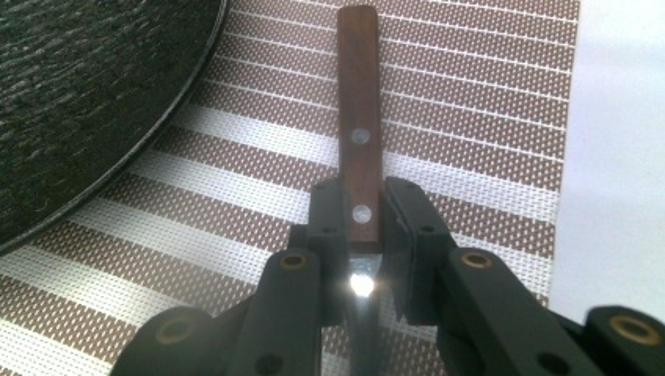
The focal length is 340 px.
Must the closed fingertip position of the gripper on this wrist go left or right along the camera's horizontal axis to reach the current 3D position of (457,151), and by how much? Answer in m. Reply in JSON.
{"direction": "right", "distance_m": 0.034}

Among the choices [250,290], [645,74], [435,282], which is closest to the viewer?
[435,282]

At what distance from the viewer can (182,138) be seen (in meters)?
0.126

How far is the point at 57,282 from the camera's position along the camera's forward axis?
109 mm

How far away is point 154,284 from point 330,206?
0.065 metres

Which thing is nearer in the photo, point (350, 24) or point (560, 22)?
point (350, 24)

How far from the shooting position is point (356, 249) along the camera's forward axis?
88 mm

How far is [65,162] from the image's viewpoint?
113mm

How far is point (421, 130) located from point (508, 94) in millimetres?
36

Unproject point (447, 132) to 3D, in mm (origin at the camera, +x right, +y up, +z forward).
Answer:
(41, 19, 119)

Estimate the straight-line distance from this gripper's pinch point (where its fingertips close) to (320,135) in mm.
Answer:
30

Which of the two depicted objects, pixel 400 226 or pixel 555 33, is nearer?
pixel 400 226

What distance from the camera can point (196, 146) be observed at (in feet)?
0.409

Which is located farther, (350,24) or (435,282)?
(350,24)

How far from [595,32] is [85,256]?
0.663ft

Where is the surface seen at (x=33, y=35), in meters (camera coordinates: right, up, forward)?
(-0.123, 0.063, 0.140)

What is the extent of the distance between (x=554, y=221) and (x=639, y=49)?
0.262 ft

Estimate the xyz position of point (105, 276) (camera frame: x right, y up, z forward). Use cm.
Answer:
(-7.2, -2.9, 10.8)

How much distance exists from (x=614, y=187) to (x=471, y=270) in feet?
0.256

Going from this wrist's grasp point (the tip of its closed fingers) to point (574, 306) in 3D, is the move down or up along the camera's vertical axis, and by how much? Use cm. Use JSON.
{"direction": "down", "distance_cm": 2.7}

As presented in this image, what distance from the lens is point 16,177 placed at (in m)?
0.113

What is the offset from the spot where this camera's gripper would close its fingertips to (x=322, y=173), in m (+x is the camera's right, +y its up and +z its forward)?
(-0.012, 0.012, 0.005)

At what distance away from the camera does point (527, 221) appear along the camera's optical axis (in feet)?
0.347

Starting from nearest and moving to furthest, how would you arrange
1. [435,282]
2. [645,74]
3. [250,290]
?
1. [435,282]
2. [250,290]
3. [645,74]

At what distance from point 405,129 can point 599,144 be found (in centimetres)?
6.5

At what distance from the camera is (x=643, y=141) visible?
0.113 metres

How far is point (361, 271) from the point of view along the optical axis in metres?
0.086
